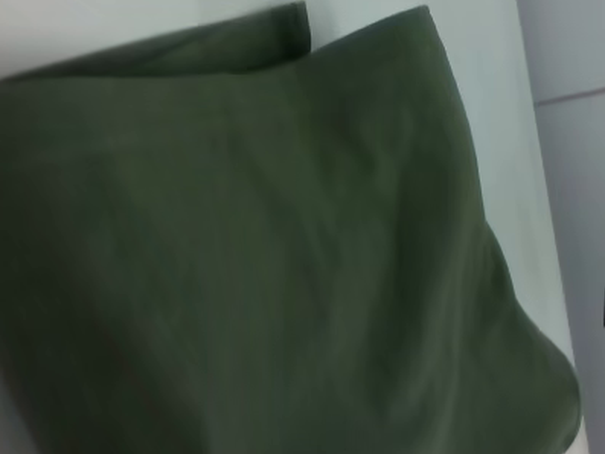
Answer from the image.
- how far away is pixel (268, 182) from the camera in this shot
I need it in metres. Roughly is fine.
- 0.28 metres
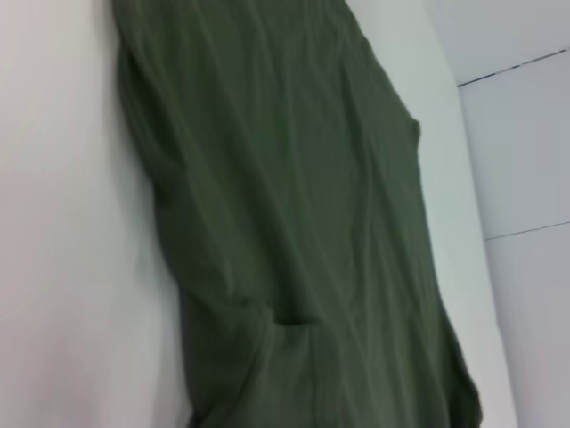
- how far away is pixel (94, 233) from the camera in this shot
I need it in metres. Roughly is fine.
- 0.19 metres
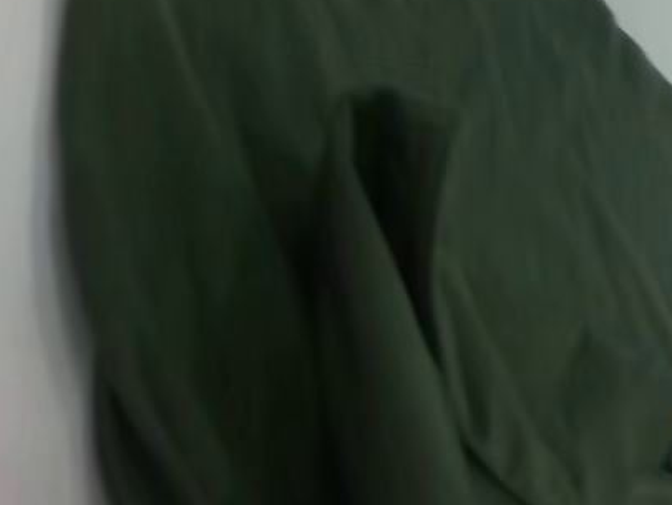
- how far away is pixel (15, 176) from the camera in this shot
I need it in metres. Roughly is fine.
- 0.22 metres
